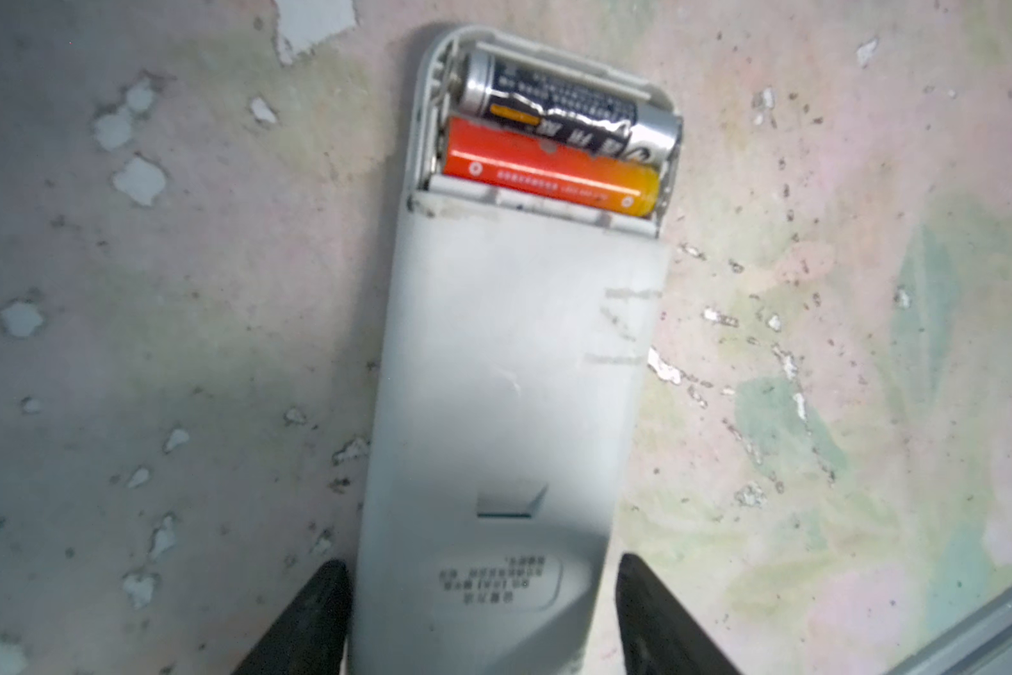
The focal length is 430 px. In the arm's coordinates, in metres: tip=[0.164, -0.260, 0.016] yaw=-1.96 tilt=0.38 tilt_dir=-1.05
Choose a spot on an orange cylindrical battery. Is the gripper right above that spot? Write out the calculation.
Orange cylindrical battery: at (501, 158)
Spot straight below the gripper: (474, 576)
Error right in the image ≈ 0.004 m
Error up in the image ≈ 0.080 m
Image right, in the arm's axes = (cos(yaw), sin(yaw)) = (cos(-1.96), sin(-1.96)) = (-0.379, -0.925)
Image up, in the arm's axes = (-sin(yaw), cos(yaw)) = (0.925, -0.379)
Move = error right × image right + error up × image up = 0.004 × (-0.379, -0.925) + 0.080 × (0.925, -0.379) = (0.072, -0.034) m
Target = tip + move = (0.164, -0.260) + (0.072, -0.034) = (0.236, -0.294) m
Distance to move = √(0.072² + (-0.034)²) = 0.080 m
Lined up (within 0.02 m)? 0.080 ≥ 0.02, so no
